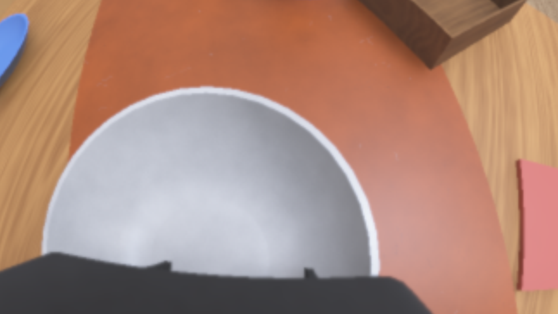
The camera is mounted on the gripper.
Could you work out how far sideways the hand needs to shift to line up with the tile at <553, 228>? In cm, please. Round it. Return JSON. Use signs: + is right.
Answer: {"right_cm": 21}
In 3D, how far are the fingertips from the bowl at <213, 192>? In cm, please. Round it. Return JSON.
Answer: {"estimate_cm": 4}
Find how much the surface at <501, 209> is above or below the end effector axis, per the wrist camera. In cm, please. Round it. Return JSON. Use signs: + is down.
Answer: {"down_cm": -2}
what correction lines the end effector up with the surface at <391, 240>? horizontal and vertical
In cm, please. Round it. Return JSON. Positive means right and down.
Answer: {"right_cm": 8, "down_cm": -1}
Is the gripper currently to the right of the surface at <501, 209>, so that it must move left? Return JSON.
Answer: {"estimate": false}
I need the approach-axis distance from the fingertips to the tile at <553, 228>. In cm, please. Round it. Return JSON.
Answer: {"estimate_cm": 3}
